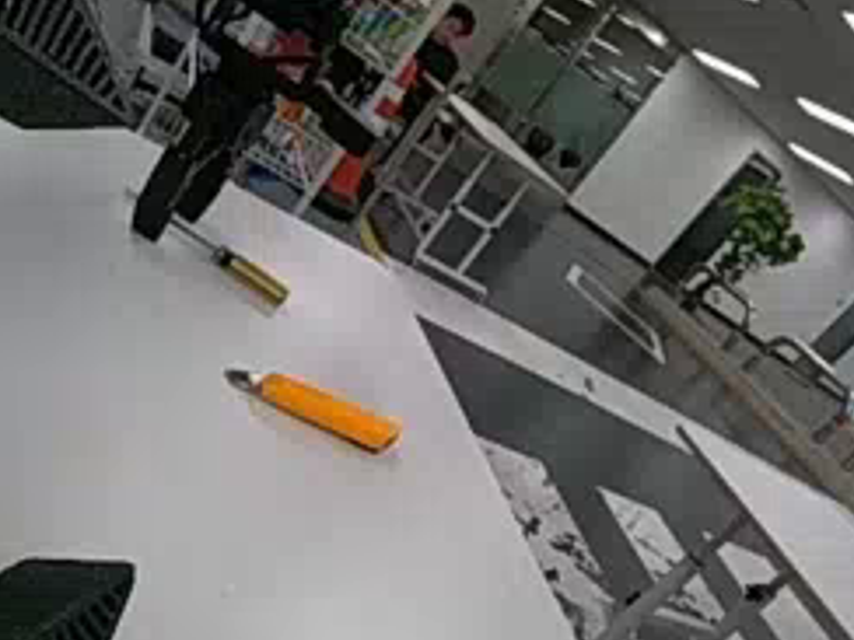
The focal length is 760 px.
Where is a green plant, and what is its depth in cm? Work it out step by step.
Pixel: (764, 246)
Edges: (737, 191), (764, 267)
Size in pixels = sqrt((764 - 737)^2 + (267 - 191)^2) = 81 px
Real size: about 78.6 cm
Distance from the camera = focal length * real size / size in pixels = 760 * 78.6 / 81 = 737.5 cm
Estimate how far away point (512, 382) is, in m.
3.390
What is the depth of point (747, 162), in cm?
727.5
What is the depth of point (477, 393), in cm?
302.8
